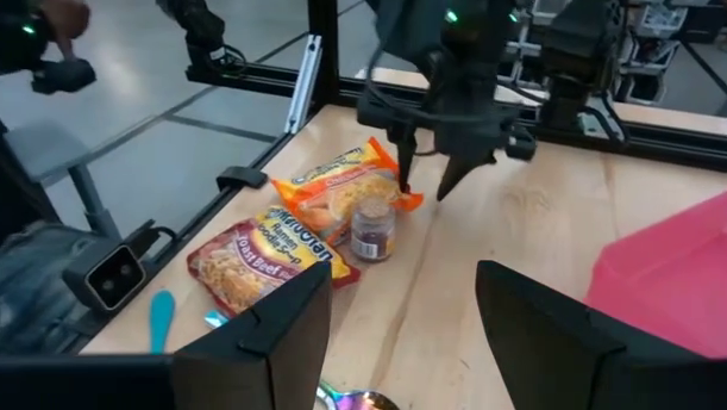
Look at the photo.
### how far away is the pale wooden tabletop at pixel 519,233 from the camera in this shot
407 mm

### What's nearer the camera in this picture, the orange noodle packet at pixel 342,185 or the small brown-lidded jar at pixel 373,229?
the small brown-lidded jar

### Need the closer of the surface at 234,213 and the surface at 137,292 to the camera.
the surface at 137,292

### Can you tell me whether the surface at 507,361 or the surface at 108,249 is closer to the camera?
the surface at 507,361

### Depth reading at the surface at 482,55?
319 mm

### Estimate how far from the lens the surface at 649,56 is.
1734 mm

